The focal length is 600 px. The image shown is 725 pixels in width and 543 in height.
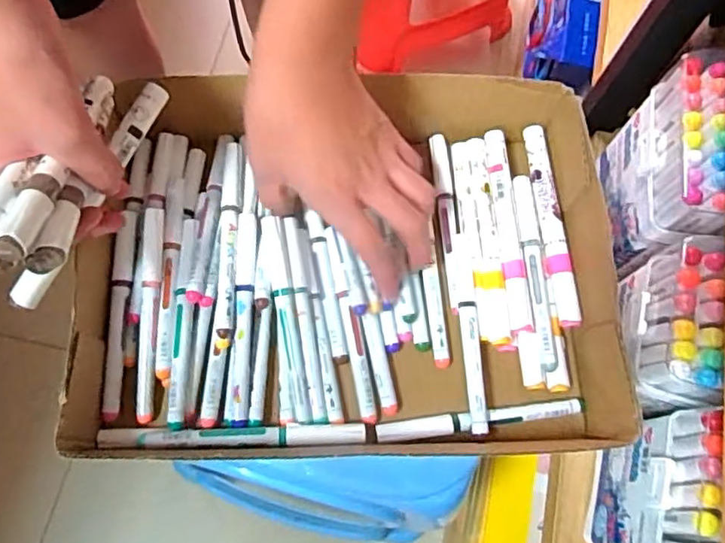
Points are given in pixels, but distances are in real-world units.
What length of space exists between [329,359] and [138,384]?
12.0 cm

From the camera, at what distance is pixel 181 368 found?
37.5cm

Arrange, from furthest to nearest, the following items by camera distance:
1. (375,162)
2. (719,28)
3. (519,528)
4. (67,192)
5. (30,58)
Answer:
(519,528), (719,28), (375,162), (67,192), (30,58)

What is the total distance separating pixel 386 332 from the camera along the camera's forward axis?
0.402 m

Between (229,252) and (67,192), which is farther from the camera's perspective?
(229,252)

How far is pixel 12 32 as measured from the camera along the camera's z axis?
263 mm

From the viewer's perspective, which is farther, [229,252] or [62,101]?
[229,252]

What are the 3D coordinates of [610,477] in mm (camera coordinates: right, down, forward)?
(176, 146, 432)

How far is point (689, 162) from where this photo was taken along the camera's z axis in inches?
15.53

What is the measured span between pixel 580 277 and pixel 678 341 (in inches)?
2.83

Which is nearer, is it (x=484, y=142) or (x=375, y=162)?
(x=375, y=162)

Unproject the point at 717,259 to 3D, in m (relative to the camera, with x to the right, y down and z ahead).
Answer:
(0.213, -0.007, 0.367)

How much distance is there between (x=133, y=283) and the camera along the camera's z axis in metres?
0.389

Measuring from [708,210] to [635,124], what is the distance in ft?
0.346

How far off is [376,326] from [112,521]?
54.9cm

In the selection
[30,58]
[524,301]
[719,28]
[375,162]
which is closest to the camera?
[30,58]

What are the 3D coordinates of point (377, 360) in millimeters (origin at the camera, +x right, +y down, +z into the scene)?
(10, 58, 394)

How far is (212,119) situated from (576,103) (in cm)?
24.9

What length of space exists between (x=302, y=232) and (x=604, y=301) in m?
0.199

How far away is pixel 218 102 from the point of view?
16.39 inches

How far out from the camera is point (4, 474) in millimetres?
771

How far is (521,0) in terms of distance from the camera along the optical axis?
102.4 cm

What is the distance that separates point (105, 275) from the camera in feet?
1.269
